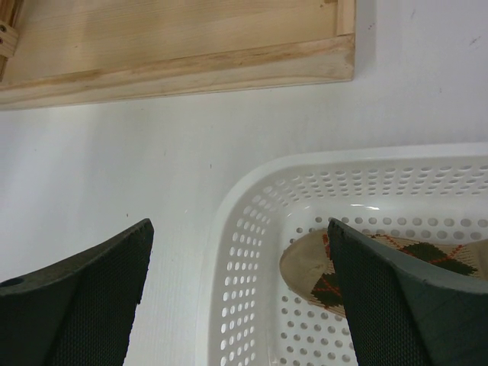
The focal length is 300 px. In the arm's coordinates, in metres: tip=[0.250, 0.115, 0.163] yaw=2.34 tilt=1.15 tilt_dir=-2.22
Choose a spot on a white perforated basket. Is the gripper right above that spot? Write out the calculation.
White perforated basket: at (417, 192)
Going straight down, the gripper lands at: (290, 242)
Gap right in the image ≈ 0.110 m
Gap up in the image ≈ 0.036 m
Image right, in the arm's axes = (cos(yaw), sin(yaw)) = (cos(2.34), sin(2.34)) = (-0.696, 0.718)
Image up, in the arm's axes = (-sin(yaw), cos(yaw)) = (-0.718, -0.696)
Move = gap right × image right + gap up × image up = 0.110 × (-0.696, 0.718) + 0.036 × (-0.718, -0.696) = (-0.102, 0.054) m
Target = tip + move = (0.250, 0.115) + (-0.102, 0.054) = (0.148, 0.169) m
Length of the move = √((-0.102)² + 0.054²) = 0.115 m
Lined up (within 0.02 m)? 0.115 ≥ 0.02, so no
